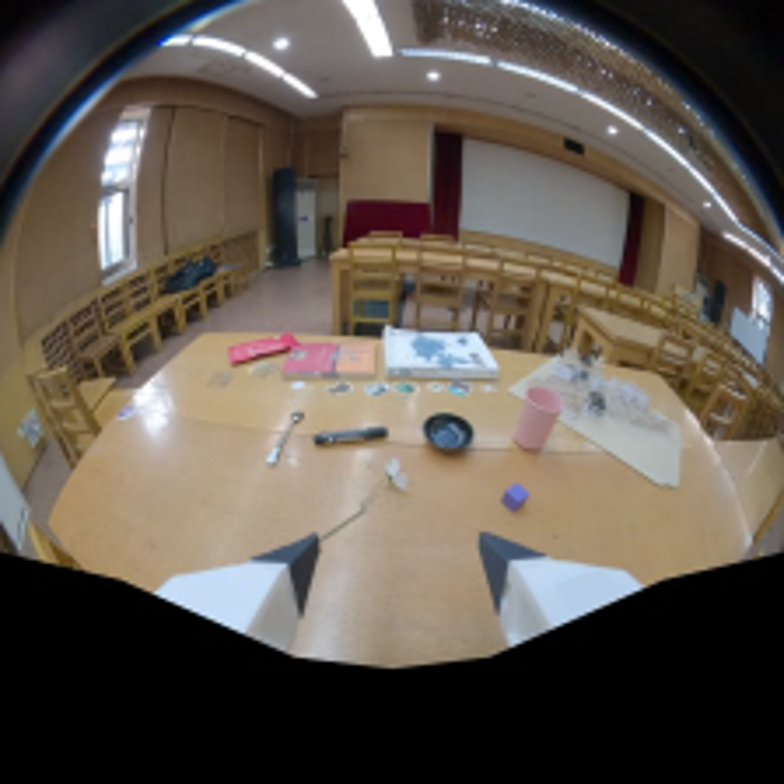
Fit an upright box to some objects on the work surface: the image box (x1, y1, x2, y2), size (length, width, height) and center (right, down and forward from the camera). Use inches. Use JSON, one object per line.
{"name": "purple cube", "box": [504, 483, 528, 511], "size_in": [1.3, 1.0, 1.2], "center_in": [7.6, 6.7, 16.9]}
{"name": "black bowl", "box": [424, 413, 472, 452], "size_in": [3.5, 2.5, 1.1], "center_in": [4.0, 3.0, 22.2]}

